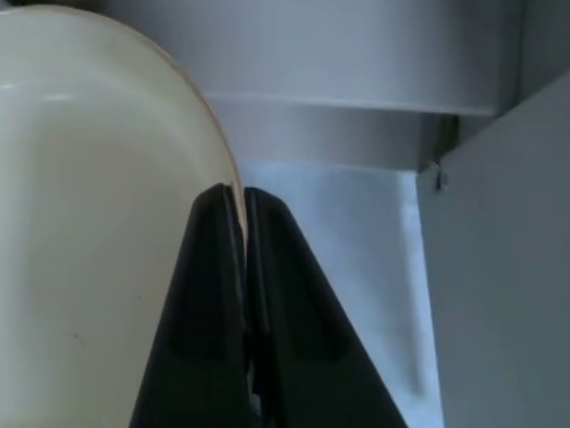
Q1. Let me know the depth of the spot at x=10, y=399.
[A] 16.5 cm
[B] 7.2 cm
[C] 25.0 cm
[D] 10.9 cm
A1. C

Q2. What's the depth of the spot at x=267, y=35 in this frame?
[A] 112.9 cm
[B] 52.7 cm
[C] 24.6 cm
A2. B

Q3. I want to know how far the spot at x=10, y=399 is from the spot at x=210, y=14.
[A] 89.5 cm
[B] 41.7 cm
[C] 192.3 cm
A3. B

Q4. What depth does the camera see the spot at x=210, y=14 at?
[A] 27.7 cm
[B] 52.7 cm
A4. B

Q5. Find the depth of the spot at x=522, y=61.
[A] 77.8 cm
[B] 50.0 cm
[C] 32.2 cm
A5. B

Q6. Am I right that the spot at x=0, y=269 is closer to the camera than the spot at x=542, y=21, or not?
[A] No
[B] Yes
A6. B

